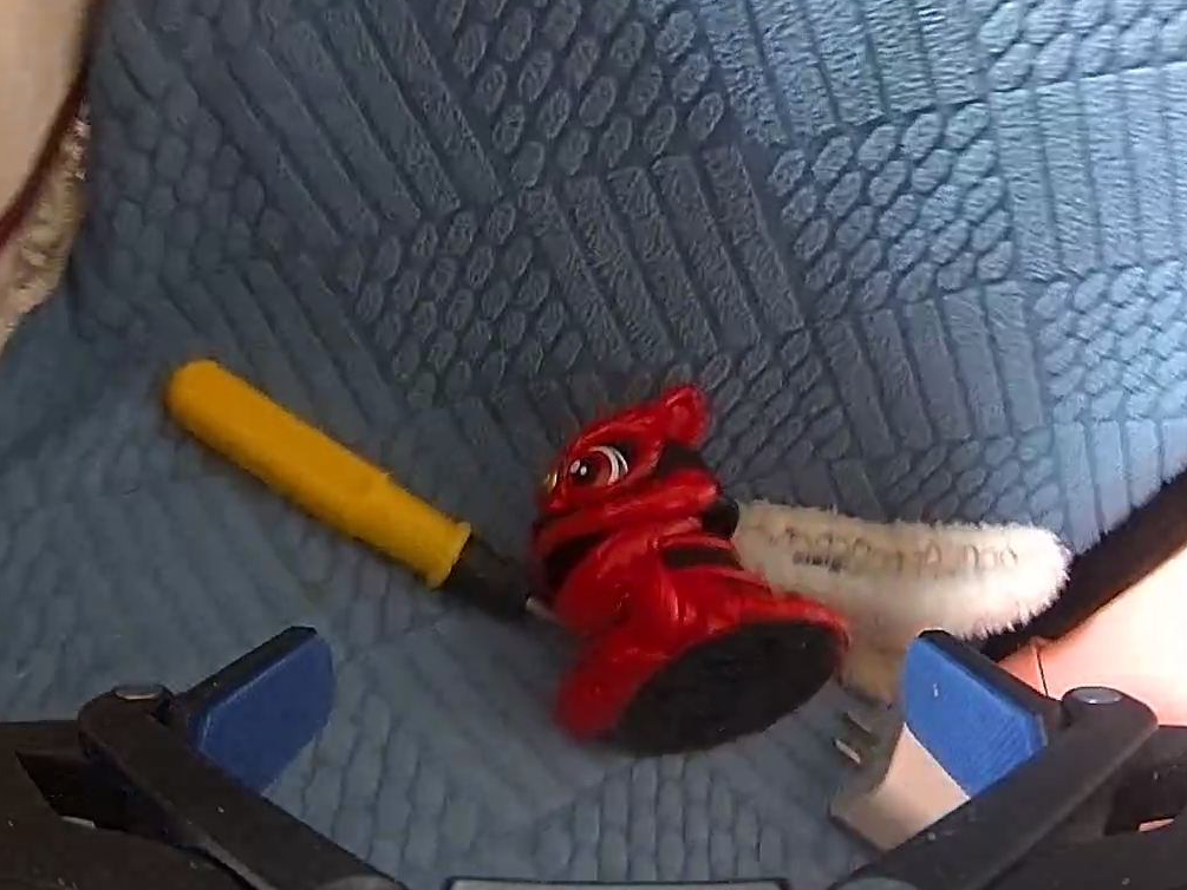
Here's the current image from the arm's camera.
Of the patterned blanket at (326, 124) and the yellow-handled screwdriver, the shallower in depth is the patterned blanket.
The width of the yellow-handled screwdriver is 20 millimeters.
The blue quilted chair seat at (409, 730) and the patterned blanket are 150 millimeters apart.
